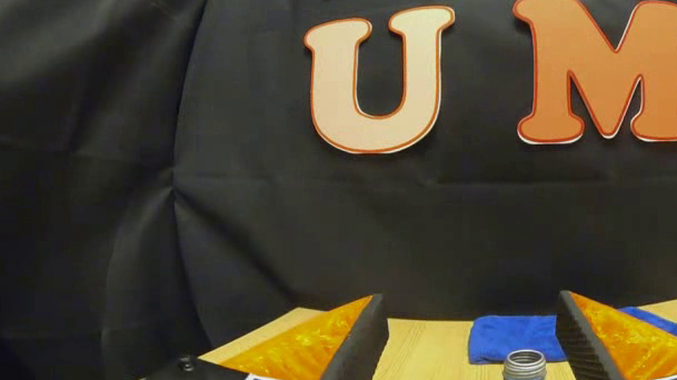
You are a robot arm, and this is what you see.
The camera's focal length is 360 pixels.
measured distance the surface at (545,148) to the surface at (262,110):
0.520 m
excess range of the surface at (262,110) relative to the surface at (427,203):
0.102 m
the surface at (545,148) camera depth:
0.479 m
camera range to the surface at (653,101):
0.383 m
